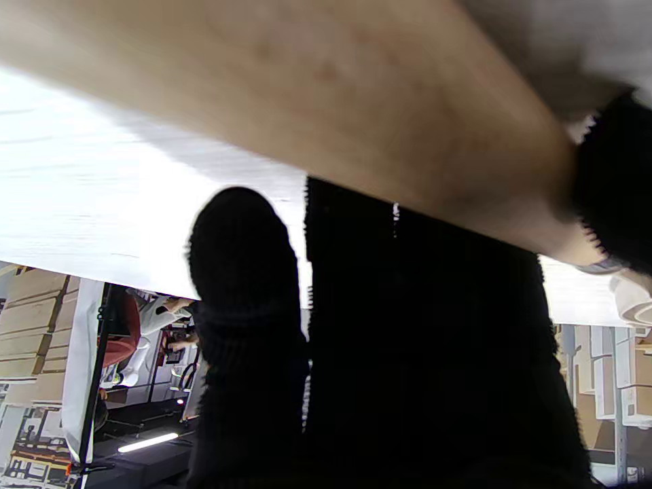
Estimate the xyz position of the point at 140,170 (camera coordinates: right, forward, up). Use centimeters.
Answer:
(-6.3, 13.5, 2.5)

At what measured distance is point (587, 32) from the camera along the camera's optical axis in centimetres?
5.7

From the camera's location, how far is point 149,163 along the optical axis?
0.418 feet

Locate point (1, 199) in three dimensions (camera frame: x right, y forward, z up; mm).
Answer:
(-149, 186, 21)

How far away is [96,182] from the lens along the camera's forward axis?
0.150m

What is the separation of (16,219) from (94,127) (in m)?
0.155

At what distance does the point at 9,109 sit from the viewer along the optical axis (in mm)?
105

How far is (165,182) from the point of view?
143mm

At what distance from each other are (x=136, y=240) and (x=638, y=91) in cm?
24.8

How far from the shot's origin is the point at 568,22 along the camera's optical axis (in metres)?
0.056

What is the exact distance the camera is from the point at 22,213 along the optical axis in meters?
0.207

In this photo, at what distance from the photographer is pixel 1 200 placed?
189 mm

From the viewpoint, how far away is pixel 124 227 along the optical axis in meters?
0.211

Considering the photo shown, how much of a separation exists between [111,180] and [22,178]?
3.8 centimetres

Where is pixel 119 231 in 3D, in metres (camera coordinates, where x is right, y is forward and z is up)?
(-0.116, 0.222, 0.008)
